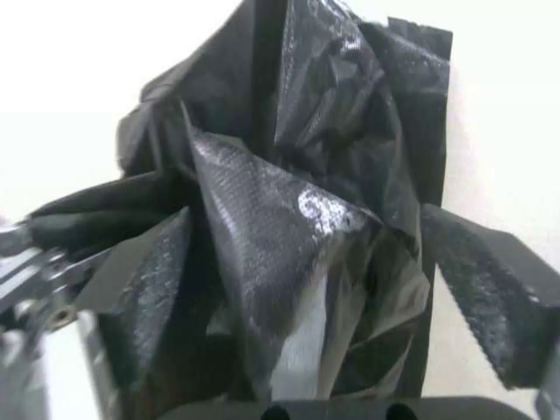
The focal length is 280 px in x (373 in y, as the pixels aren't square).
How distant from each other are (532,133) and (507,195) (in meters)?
0.04

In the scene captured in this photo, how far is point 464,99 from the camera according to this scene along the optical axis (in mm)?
215

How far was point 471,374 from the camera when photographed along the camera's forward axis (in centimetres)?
28.3

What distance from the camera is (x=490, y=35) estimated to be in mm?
202

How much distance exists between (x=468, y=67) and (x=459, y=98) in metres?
0.02

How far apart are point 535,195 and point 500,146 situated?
0.04 meters

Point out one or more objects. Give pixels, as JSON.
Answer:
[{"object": "crumpled film", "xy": [280, 233]}]

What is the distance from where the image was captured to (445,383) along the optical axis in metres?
0.29

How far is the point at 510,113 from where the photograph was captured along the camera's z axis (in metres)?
0.21

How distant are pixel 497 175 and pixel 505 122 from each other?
3.1cm

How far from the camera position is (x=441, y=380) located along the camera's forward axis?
0.958ft

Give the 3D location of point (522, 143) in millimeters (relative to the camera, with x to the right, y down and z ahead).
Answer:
(182, -38, 213)

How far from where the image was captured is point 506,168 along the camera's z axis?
0.720ft

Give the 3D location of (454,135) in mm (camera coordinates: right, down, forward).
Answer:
(136, -44, 222)

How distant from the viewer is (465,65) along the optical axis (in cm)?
21.0
